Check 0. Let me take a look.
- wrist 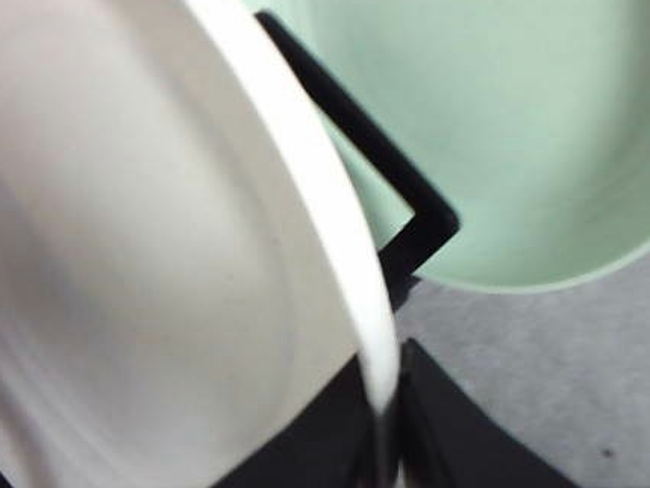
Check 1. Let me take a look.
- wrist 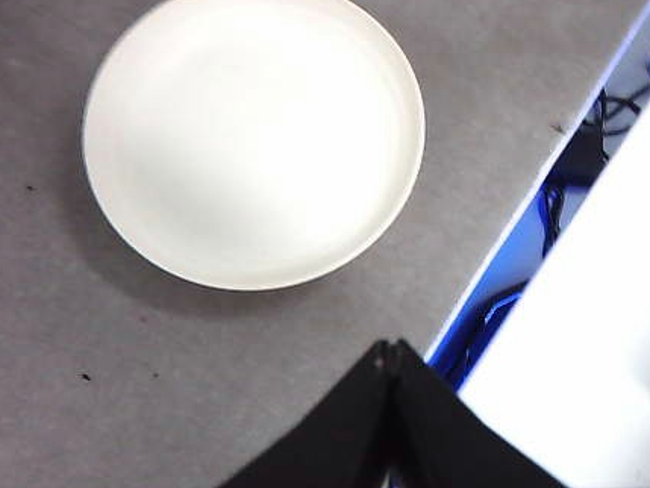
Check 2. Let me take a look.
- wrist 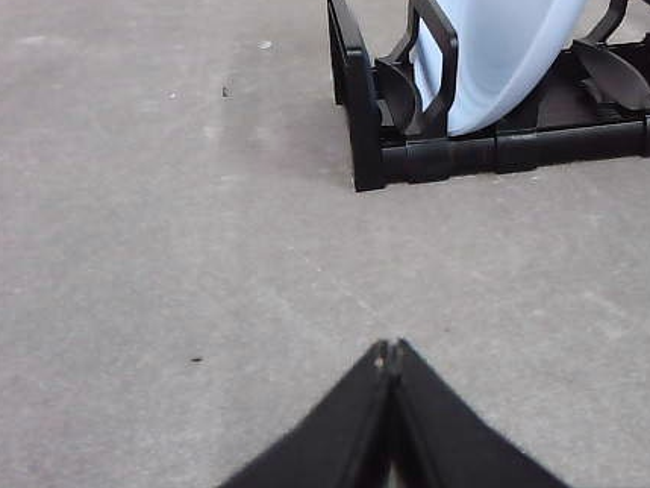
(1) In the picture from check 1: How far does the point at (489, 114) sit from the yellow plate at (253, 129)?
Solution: 149 mm.
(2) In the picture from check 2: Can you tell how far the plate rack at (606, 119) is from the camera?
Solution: 370 mm.
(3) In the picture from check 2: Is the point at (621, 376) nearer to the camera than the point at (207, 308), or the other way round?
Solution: The point at (621, 376).
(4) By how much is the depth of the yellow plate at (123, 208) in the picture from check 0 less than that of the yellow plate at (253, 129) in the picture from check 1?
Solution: 268 mm.
